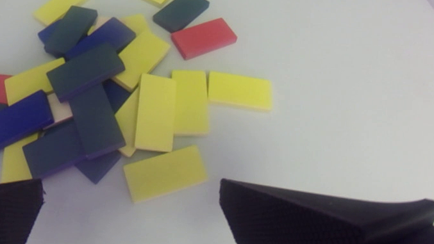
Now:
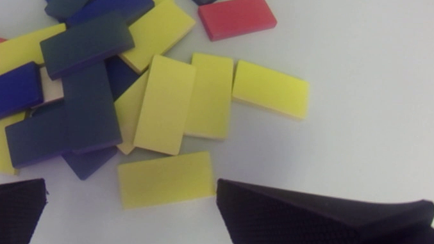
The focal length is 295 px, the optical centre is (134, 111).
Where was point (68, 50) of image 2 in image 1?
[72, 77]
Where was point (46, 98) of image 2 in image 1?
[56, 119]
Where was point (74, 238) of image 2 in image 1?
[93, 235]
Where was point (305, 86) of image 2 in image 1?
[267, 84]
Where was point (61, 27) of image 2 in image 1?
[61, 60]
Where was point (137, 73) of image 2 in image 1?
[129, 90]
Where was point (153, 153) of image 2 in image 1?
[151, 152]
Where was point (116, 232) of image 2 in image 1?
[130, 224]
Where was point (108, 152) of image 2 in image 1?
[114, 156]
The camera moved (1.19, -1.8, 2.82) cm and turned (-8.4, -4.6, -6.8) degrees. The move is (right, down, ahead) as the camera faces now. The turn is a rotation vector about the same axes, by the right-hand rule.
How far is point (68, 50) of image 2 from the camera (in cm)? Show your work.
In image 1: (72, 77)
Lens distortion: small
With the camera's turn undone = (72, 77) rotated by (8.4, 4.6, 6.8) degrees = (102, 27)
Shift in x = 102 - 68 = 34 px
Pixels from centre = 102 - 134 = -32 px
Depth = (focal length · move right - pixels from centre · move ahead) / shift = (295 · 1.19 - (-32) · 2.82) / 34 = (351.05 - (-90.24)) / 34 = 441.29 / 34 = 13.0 cm
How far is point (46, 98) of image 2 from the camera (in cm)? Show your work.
In image 1: (56, 119)
Lens distortion: small
With the camera's turn undone = (56, 119) rotated by (8.4, 4.6, 6.8) degrees = (82, 68)
Shift in x = 82 - 46 = 36 px
Pixels from centre = 82 - 134 = -52 px
Depth = (focal length · move right - pixels from centre · move ahead) / shift = (295 · 1.19 - (-52) · 2.82) / 36 = (351.05 - (-146.64)) / 36 = 497.69 / 36 = 13.8 cm
